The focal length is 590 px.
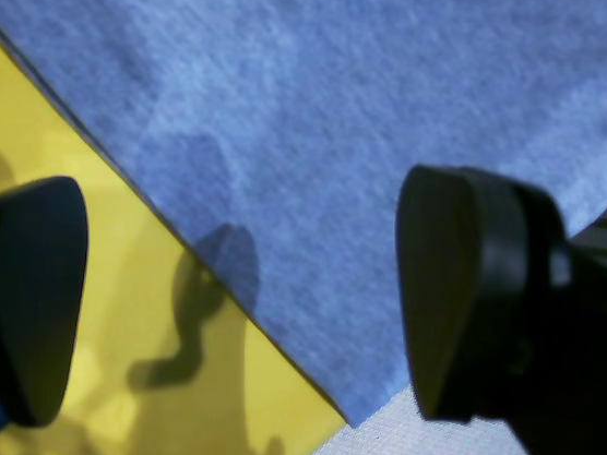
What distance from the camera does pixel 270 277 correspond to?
0.205m

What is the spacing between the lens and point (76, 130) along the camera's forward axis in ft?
0.569

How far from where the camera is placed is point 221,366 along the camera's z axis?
20.0 cm

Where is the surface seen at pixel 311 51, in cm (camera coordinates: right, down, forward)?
(0.2, -5.9, 20.4)

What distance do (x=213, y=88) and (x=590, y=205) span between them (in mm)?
174

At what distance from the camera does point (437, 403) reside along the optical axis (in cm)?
8.4

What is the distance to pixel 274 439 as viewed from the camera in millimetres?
211

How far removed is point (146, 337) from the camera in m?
0.187

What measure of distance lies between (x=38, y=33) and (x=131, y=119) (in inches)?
1.39

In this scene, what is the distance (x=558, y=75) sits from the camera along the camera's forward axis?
0.250 m

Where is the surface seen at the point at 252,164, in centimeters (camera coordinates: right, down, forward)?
(-1.7, -2.1, 19.9)

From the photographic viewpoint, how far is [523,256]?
72mm

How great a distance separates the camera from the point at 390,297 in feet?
0.744

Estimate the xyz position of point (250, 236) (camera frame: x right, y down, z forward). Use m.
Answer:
(-0.018, 0.003, 0.201)

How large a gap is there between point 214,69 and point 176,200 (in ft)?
0.143
